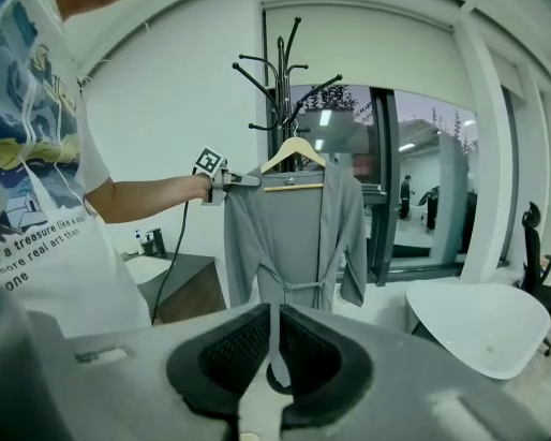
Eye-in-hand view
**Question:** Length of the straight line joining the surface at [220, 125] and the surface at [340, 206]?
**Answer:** ~67.8 cm

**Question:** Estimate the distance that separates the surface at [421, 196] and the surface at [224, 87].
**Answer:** ~153.5 cm

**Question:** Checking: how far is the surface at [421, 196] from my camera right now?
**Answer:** ~101.4 cm

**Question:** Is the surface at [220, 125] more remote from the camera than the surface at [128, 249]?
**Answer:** no

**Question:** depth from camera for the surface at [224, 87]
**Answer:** ~67.1 cm

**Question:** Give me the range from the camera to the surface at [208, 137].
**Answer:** ~73.2 cm

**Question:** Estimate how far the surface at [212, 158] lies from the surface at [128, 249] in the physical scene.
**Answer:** ~100.7 cm

